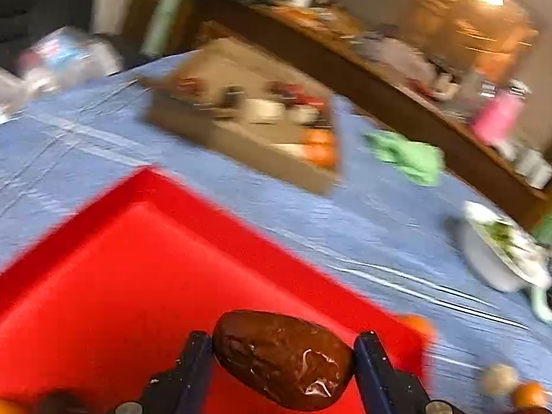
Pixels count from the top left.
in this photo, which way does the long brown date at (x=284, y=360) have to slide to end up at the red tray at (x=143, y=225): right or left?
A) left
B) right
A
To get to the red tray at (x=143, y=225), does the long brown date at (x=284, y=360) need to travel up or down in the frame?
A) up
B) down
A
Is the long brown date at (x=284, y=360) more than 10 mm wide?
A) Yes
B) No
A
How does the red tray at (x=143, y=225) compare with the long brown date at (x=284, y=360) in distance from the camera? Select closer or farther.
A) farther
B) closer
A
